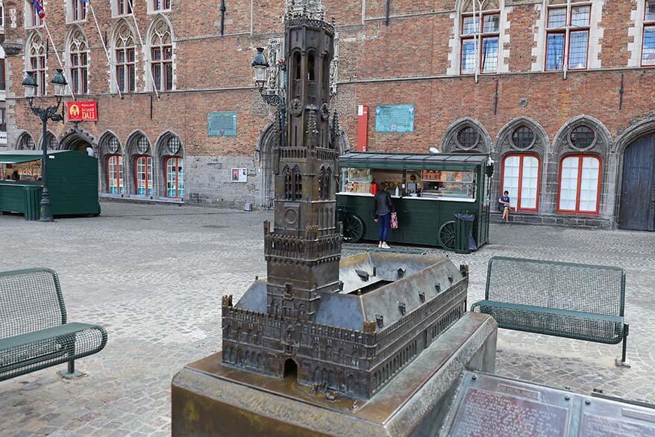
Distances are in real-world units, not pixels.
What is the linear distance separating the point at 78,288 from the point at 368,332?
248 inches

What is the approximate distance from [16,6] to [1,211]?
16396 mm

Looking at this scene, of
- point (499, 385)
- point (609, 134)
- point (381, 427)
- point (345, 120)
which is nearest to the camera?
point (381, 427)

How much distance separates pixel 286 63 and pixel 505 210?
1650 centimetres

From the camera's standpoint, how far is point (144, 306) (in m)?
6.66

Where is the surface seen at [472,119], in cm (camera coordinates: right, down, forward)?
(513, -348, 1869)

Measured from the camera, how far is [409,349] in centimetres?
297

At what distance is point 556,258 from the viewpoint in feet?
36.4

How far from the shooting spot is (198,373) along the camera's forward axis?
2822 millimetres

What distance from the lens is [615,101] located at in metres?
16.7

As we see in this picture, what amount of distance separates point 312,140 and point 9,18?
3383 centimetres

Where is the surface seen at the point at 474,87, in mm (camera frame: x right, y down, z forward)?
(5153, -4589, 18578)

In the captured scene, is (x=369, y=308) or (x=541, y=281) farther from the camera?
(x=541, y=281)

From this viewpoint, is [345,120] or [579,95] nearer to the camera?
[579,95]

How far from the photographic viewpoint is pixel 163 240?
41.9 feet

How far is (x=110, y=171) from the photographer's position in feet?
90.0

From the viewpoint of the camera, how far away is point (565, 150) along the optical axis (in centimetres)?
1756

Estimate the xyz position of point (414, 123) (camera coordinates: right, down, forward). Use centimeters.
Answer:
(322, -352, 1961)

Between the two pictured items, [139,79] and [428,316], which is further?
[139,79]

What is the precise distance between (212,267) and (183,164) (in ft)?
54.6

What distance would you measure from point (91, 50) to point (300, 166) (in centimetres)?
2846

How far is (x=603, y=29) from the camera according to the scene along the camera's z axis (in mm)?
16812

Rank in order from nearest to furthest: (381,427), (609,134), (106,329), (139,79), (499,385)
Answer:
(381,427) < (499,385) < (106,329) < (609,134) < (139,79)
